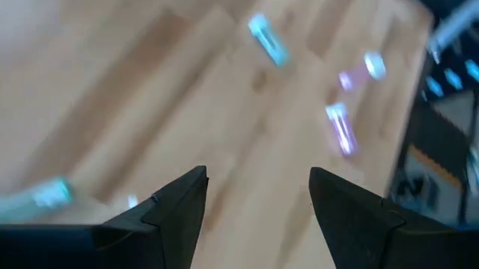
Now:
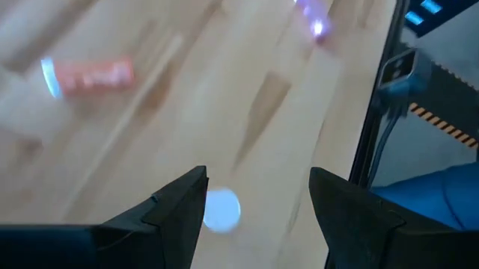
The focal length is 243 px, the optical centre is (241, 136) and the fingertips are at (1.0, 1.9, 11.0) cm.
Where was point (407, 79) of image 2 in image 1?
[417, 201]
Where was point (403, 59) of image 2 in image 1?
[415, 183]
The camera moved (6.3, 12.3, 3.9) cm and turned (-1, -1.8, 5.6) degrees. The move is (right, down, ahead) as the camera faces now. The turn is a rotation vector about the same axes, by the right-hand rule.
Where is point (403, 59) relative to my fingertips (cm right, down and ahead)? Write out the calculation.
Same point in image 1: (415, 183)
Lens distortion: small
Corrected for the turn = (415, 183) rotated by (1, 1.8, -5.6) degrees = (430, 162)
Disparity in y = 162 − 59 = 103 px
Pixels from centre = 162 − 136 = 26 px
Depth = (focal length × move down − pixels from centre × move ahead) ÷ disparity = (243 × 12.3 − 26 × 3.9) ÷ 103 = (2988.9 − 101.4) ÷ 103 = 2887.5 ÷ 103 = 28.0 cm
Right of the camera ≈ 19.0 cm
Down from the camera ≈ -9.0 cm
From the fingertips = (right, down, depth) − fingertips = (19.0, -9.0, 28.0) − (1.0, 1.9, 11.0) = (18.0, -10.9, 17.0) cm
Would the fingertips close on that exact spot? no
